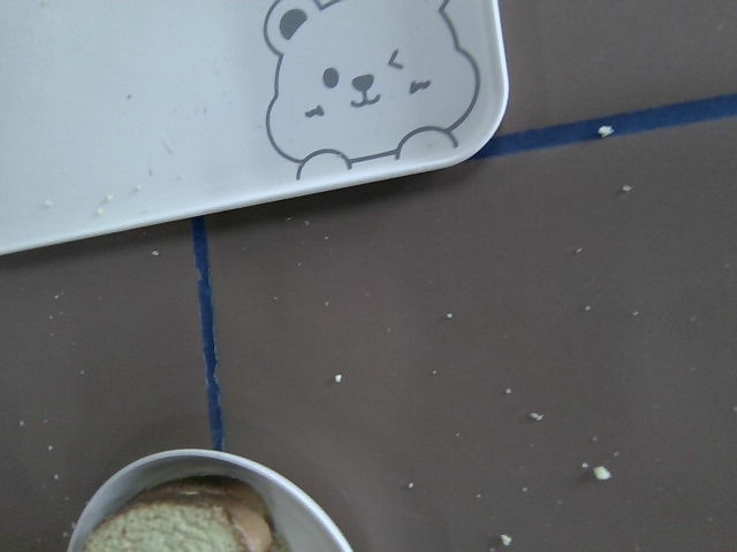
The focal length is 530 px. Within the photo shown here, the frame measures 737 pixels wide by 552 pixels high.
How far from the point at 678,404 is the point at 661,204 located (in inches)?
3.61

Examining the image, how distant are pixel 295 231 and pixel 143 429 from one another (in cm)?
15.8

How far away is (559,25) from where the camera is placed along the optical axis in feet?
0.826

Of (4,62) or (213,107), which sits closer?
(213,107)

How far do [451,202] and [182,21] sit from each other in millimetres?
190

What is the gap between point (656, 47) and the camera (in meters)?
0.240

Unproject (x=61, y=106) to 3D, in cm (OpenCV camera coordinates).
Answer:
(-19.5, -10.6, 33.5)

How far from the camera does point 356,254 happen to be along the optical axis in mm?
284

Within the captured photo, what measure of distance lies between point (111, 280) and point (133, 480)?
0.394ft

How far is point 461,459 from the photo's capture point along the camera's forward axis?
0.271 m

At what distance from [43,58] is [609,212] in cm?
35.0

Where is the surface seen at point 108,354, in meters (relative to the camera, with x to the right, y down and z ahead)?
(-0.163, 0.050, 0.333)

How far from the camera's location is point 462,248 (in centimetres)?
26.8

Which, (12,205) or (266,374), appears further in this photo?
(12,205)

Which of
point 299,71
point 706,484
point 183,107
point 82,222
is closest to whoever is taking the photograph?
point 706,484

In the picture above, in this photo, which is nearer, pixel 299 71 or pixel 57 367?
pixel 299 71

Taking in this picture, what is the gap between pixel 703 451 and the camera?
9.43 inches

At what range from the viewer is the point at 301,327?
0.966 feet

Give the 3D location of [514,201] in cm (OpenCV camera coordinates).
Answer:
(7.0, -3.5, 26.0)

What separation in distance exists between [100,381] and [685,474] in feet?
1.076

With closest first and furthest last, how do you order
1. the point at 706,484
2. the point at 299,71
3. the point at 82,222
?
the point at 706,484 < the point at 299,71 < the point at 82,222

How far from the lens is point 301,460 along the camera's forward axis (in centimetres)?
29.6

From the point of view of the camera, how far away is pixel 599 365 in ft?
0.824
